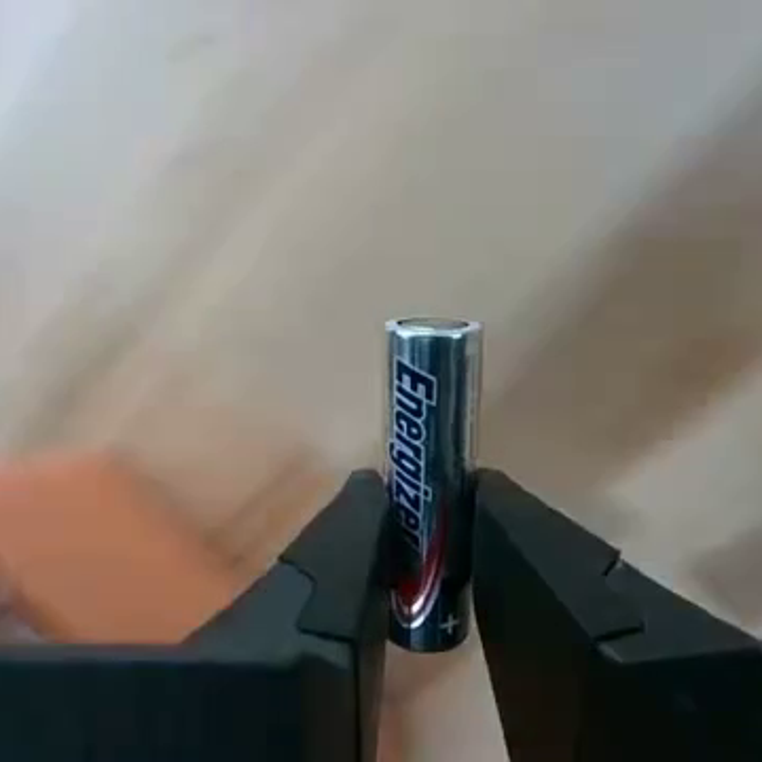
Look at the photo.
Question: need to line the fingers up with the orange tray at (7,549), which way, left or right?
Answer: left

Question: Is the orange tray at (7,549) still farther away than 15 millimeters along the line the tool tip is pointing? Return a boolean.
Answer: true

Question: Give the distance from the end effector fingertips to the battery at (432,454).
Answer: 22 millimeters

